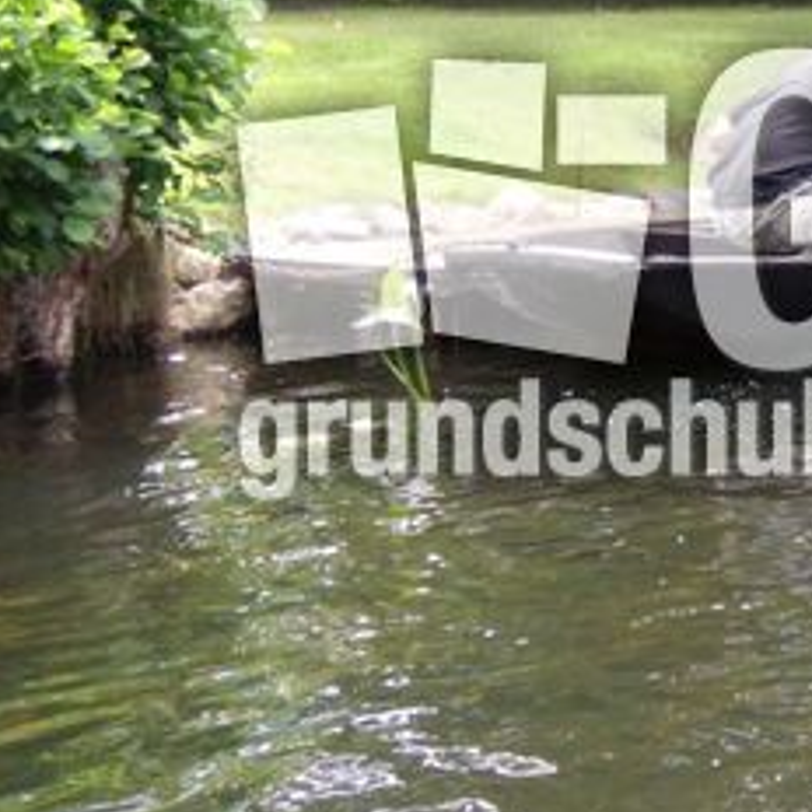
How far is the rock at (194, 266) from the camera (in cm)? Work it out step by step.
Edge pixels: (166, 262), (222, 262)
Actual span ≈ 16.6 cm
Span in pixels = 222 - 166 = 56 px
Focal length ≈ 3100 px
Distance = focal length · actual span / span in pixels = 3100 · 16.6 / 56 = 918.9 cm
